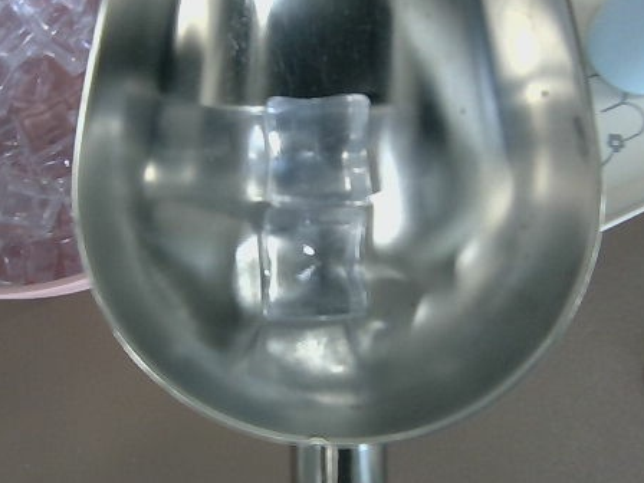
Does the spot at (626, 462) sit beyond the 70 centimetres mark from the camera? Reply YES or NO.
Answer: NO
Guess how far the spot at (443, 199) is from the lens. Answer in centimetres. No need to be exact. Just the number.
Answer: 14
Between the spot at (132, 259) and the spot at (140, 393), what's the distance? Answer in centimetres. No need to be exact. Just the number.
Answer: 20
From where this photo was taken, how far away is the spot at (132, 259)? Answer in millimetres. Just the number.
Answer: 131
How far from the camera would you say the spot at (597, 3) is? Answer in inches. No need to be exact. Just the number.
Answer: 15
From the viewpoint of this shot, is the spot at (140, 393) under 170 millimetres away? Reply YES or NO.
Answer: NO
